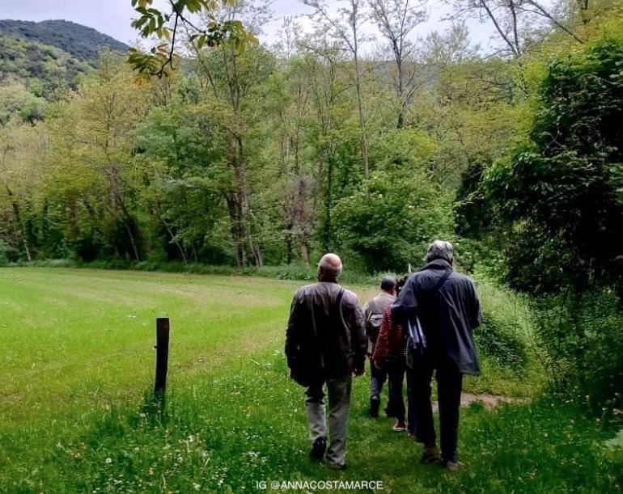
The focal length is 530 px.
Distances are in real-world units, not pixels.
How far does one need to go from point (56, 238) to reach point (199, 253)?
21.2 metres

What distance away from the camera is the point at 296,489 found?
4.38 metres

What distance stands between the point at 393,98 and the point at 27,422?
3300cm

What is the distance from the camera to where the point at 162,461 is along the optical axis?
181 inches

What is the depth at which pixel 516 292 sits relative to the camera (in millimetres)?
8609

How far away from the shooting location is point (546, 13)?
21266 mm

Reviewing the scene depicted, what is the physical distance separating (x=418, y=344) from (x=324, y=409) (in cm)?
117

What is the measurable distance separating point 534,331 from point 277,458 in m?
4.81

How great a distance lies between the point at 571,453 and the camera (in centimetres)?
480

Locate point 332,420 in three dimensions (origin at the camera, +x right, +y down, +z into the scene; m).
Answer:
(0.21, 1.69, 5.10)

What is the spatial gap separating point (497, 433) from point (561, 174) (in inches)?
131

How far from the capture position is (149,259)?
41.8 m

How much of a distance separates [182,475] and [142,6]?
3835mm

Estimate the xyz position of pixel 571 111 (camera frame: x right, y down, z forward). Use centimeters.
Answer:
(348, -182, 702)

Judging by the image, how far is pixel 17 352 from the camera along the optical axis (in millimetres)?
11188

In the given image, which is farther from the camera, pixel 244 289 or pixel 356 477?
pixel 244 289

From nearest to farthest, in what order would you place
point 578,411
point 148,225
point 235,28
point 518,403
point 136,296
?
point 235,28 < point 578,411 < point 518,403 < point 136,296 < point 148,225

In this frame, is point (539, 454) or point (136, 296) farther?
point (136, 296)

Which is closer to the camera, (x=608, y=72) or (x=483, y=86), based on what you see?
(x=608, y=72)

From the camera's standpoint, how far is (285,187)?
3634 cm

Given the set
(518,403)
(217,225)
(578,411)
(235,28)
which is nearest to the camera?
(235,28)

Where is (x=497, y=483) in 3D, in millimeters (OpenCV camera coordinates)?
(1566, 1991, 4410)

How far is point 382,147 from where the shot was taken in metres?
32.3
